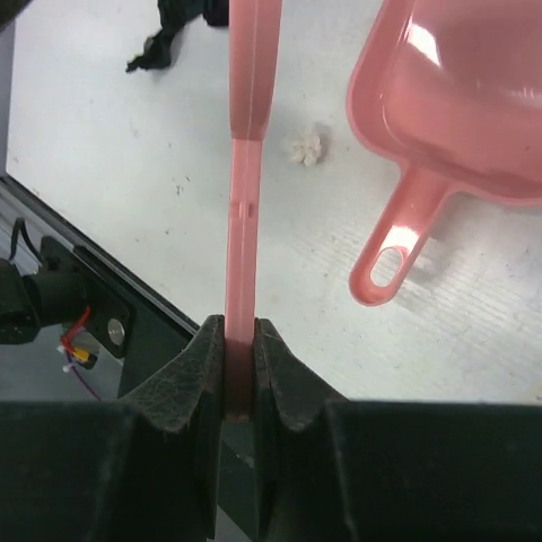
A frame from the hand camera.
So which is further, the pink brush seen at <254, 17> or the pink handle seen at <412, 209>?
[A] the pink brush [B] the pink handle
[B] the pink handle
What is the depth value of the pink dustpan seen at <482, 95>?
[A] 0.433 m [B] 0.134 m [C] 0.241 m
[C] 0.241 m
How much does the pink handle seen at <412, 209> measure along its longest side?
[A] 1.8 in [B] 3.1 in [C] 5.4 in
[B] 3.1 in
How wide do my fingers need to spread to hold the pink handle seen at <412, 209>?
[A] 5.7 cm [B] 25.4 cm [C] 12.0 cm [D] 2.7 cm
[D] 2.7 cm
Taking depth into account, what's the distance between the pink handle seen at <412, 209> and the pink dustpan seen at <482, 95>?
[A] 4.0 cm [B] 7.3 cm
[B] 7.3 cm
